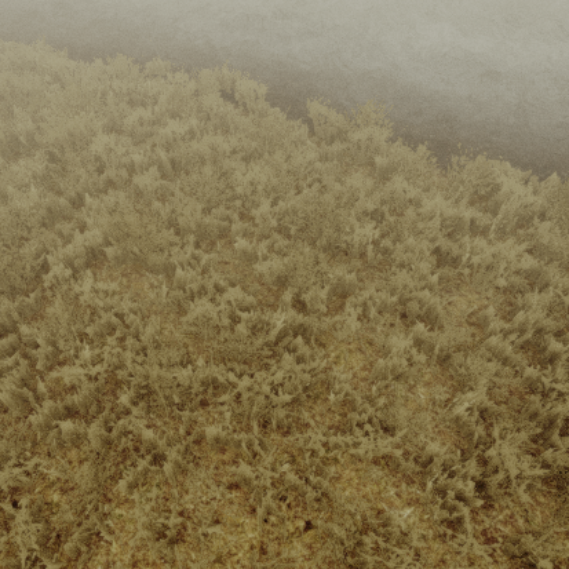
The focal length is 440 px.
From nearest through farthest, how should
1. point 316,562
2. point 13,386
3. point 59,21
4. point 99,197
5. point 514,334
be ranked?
point 316,562 → point 13,386 → point 514,334 → point 99,197 → point 59,21

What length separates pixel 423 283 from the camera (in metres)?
5.03

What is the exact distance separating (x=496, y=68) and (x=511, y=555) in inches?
344

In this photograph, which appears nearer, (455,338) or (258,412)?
(258,412)

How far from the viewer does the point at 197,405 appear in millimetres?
4146

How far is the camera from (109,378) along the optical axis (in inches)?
167

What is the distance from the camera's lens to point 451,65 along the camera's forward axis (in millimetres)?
9249

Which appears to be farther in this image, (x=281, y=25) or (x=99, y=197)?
(x=281, y=25)

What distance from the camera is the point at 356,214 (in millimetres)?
5648

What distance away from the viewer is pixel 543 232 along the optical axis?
5.61 metres

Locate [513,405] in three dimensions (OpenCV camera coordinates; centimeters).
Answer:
(215, 117, 438)

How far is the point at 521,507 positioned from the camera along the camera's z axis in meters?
3.85

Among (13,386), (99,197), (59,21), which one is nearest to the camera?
(13,386)

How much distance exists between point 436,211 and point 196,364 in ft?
11.6

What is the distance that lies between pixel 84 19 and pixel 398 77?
6870 millimetres

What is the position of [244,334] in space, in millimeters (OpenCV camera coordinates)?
(-393, 483, 4148)

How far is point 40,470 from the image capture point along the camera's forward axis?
3.44 m

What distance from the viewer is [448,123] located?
7.81 meters

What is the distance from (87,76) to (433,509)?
25.6 ft

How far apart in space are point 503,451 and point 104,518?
3270mm

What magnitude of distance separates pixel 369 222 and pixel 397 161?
129cm

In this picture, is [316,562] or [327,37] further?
[327,37]

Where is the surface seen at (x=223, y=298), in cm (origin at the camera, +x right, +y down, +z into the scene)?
(-65, 16, 454)
